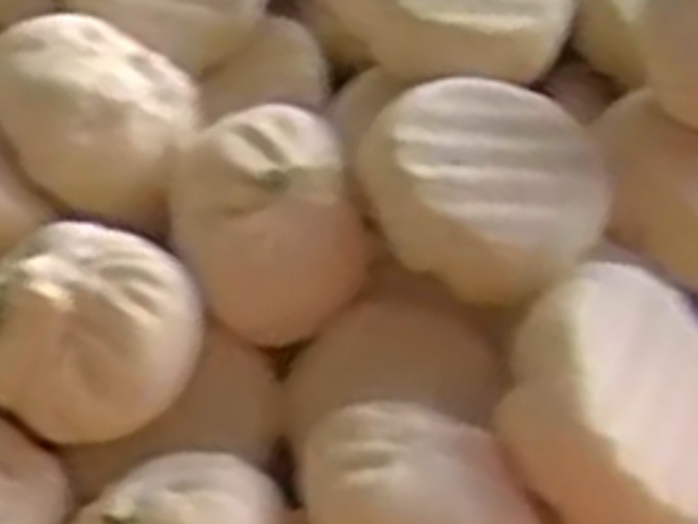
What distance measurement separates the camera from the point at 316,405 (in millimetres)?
574

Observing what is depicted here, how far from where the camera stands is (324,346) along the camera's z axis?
58.1 centimetres

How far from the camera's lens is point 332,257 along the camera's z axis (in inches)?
21.97

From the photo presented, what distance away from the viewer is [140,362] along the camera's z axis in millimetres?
528

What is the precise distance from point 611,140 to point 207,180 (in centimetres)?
13.1

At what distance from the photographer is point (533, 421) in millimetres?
518

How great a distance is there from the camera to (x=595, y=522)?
0.52 metres

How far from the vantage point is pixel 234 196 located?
0.55m

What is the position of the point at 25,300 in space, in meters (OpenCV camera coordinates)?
(-0.100, 0.012, 0.524)

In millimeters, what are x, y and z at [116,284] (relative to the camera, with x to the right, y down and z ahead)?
(-72, 7, 529)

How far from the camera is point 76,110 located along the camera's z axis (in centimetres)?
56.4

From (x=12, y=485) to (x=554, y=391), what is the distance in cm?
16.8

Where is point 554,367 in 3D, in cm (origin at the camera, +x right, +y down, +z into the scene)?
(6.0, 3.2, 51.8)

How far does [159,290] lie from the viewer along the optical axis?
535 mm

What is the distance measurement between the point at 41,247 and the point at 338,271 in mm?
96

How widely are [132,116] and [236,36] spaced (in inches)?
3.51
